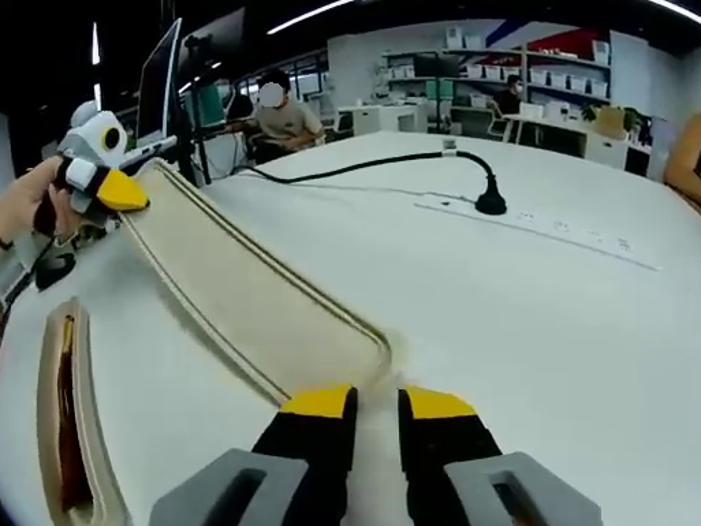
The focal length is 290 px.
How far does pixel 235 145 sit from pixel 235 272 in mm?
1772

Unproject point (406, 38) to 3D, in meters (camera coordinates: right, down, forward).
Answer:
(0.865, -3.908, 3.839)

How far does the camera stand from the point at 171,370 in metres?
0.150

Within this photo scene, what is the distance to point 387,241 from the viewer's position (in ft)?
0.860

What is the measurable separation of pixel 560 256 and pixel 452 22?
518.1cm

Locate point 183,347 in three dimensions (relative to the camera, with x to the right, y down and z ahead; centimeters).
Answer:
(-11.5, 5.8, 16.8)

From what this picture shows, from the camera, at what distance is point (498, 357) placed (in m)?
0.138

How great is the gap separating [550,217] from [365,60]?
220.17 inches

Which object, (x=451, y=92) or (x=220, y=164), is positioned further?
(x=451, y=92)

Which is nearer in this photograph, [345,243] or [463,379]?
[463,379]

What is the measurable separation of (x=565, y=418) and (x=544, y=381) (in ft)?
0.084

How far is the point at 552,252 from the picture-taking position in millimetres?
217

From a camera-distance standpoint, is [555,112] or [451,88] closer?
[555,112]

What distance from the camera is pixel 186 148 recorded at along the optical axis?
1.887 ft

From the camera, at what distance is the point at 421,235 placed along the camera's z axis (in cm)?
26.6

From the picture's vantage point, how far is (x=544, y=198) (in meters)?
0.326

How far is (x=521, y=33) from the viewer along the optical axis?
2.742m

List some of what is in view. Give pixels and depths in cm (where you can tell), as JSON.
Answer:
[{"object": "brown utensil", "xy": [67, 428]}, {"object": "white bench", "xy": [588, 340], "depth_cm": 13.0}, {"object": "case tray", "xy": [100, 470]}]
